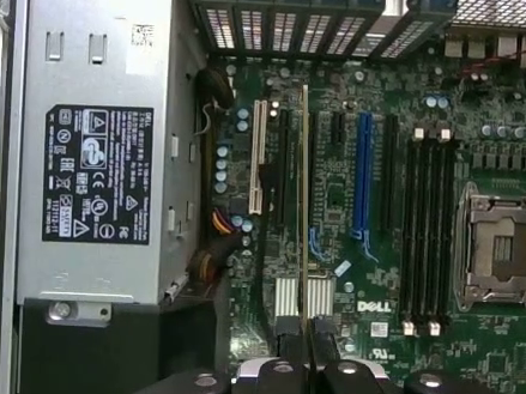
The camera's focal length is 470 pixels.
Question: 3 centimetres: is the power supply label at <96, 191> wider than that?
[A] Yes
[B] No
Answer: [A] Yes

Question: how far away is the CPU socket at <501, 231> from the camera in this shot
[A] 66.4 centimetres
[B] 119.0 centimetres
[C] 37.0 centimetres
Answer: [C] 37.0 centimetres

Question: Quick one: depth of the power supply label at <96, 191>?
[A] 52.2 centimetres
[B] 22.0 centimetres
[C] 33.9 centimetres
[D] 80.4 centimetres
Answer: [B] 22.0 centimetres

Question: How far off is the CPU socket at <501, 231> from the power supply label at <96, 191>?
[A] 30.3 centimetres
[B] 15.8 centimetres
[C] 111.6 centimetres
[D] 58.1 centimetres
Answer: [A] 30.3 centimetres

